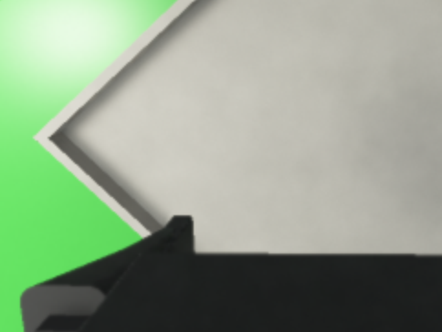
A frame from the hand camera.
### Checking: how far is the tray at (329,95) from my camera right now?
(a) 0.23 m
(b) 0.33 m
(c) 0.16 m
a

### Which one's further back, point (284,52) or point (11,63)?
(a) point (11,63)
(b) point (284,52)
a

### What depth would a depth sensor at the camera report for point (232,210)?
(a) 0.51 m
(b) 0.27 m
b

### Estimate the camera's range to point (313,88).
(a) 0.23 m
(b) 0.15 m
a

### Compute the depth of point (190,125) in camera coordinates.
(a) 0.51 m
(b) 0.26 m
b

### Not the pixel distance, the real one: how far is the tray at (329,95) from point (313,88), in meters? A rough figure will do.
0.01 m

